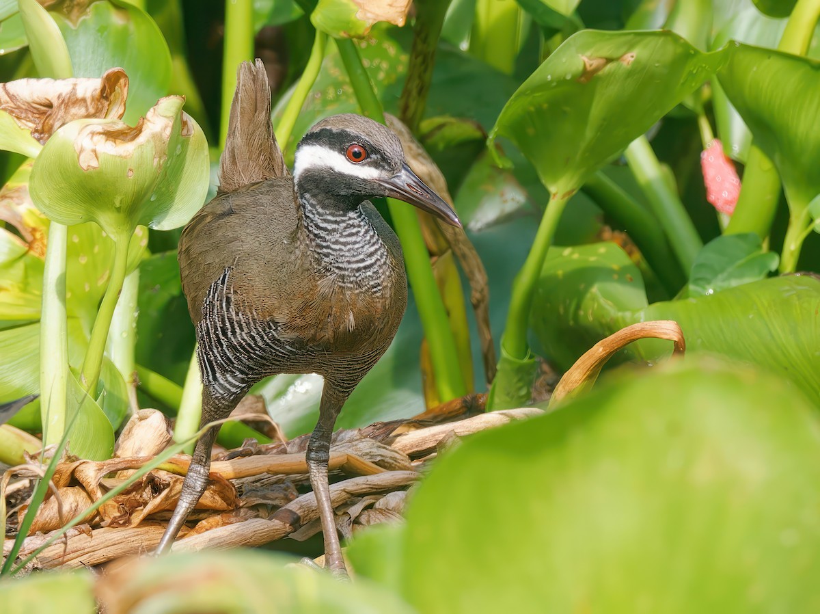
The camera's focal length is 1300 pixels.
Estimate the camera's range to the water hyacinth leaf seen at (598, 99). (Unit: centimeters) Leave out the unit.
58.8
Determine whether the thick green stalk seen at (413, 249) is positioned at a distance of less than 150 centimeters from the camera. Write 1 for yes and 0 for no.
1
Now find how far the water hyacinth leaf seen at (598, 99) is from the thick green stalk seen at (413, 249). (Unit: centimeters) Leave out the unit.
14.3
